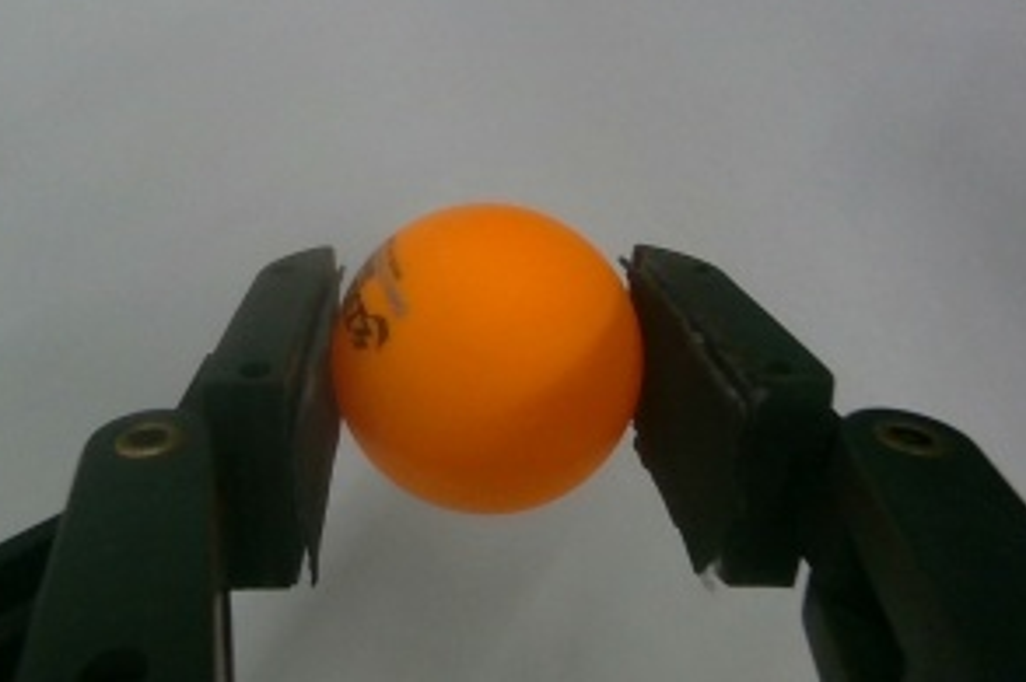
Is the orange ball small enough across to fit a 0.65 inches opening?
No
